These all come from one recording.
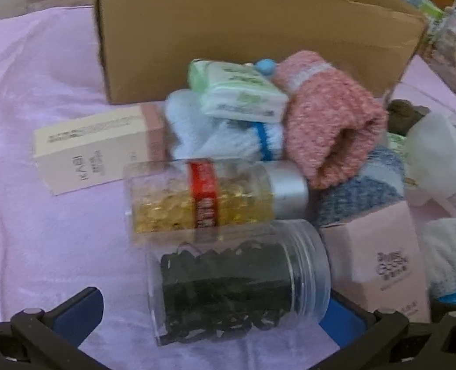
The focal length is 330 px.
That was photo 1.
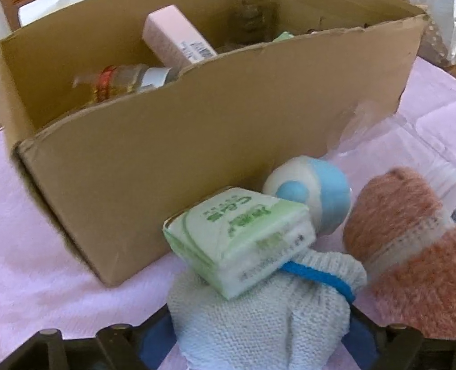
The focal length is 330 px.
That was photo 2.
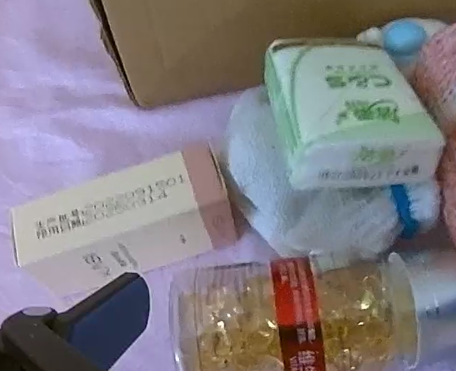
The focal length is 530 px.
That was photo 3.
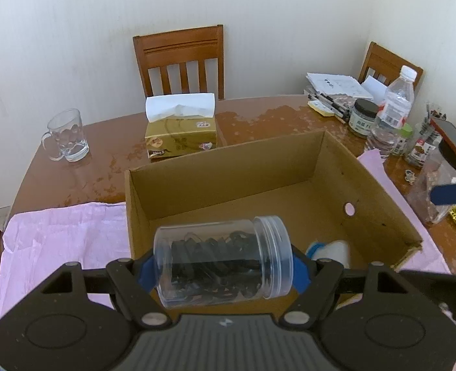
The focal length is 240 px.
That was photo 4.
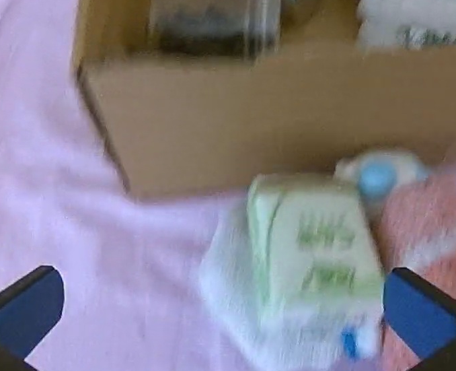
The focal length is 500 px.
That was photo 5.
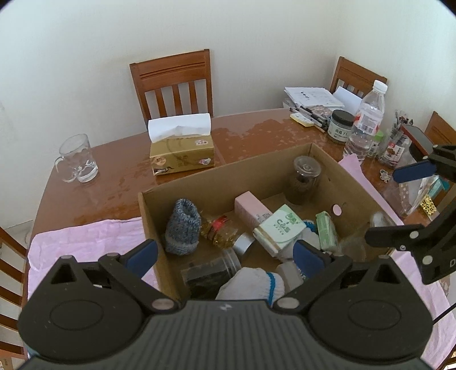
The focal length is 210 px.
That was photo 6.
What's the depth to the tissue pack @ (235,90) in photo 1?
16.7 cm, roughly.
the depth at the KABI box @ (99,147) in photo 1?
The KABI box @ (99,147) in photo 1 sits about 17.6 cm away.
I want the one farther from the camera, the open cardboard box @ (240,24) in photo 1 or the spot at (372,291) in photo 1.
The open cardboard box @ (240,24) in photo 1 is deeper.
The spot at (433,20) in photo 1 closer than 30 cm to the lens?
nope
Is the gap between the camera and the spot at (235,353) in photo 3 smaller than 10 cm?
nope
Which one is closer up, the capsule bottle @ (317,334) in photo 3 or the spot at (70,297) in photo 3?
The capsule bottle @ (317,334) in photo 3 sits closer.
